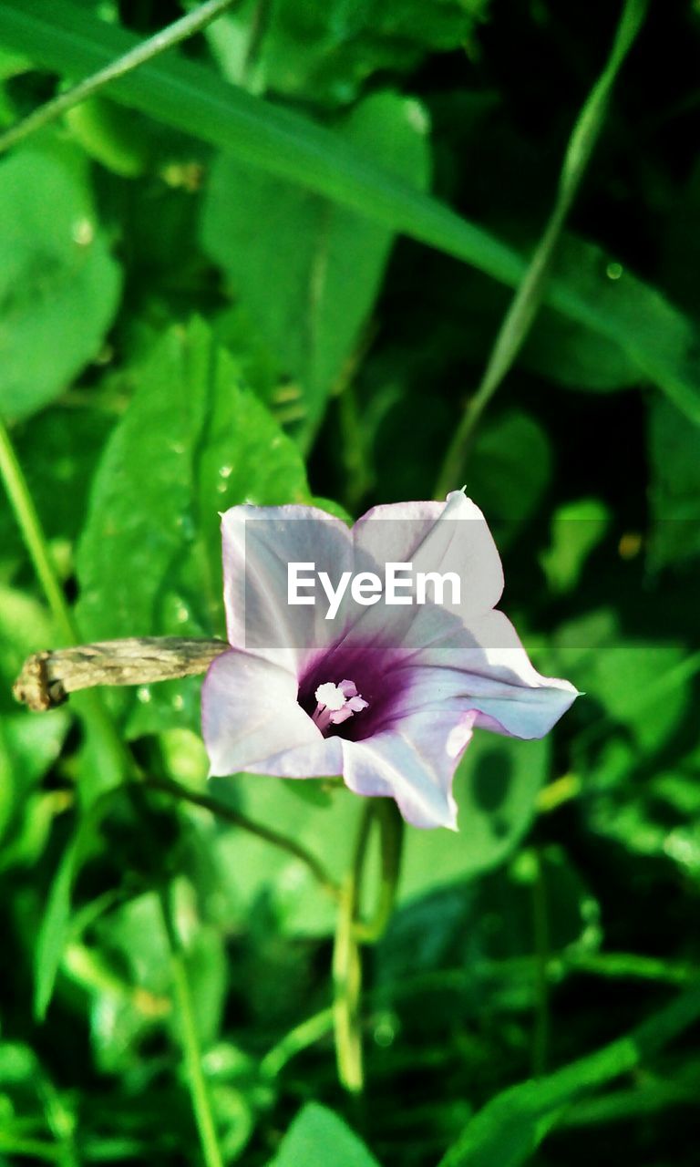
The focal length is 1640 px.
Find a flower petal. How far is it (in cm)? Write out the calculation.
Pixel: (486, 682)
Opposite edges: (406, 666), (574, 698)
Apparent span = √((574 − 406)² + (698 − 666)²) = 171 px
Physical span ≈ 1.1 cm
Distance = focal length × physical span / apparent span = 1640 × 1.1 / 171 = 10.5 cm
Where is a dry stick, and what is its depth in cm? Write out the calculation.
Pixel: (111, 666)
Opposite edges: (15, 683), (228, 645)
Apparent span = √((228 − 15)² + (683 − 645)²) = 216 px
Physical span ≈ 1.4 cm
Distance = focal length × physical span / apparent span = 1640 × 1.4 / 216 = 10.6 cm
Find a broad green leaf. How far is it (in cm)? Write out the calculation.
Pixel: (175, 503)
Opposite edges: (133, 730), (207, 328)
Apparent span = √((207 − 133)² + (730 − 328)²) = 409 px
Physical span ≈ 3.1 cm
Distance = focal length × physical span / apparent span = 1640 × 3.1 / 409 = 12.4 cm
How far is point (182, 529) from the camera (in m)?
0.125
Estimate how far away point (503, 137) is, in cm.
15.0
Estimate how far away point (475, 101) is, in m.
0.143
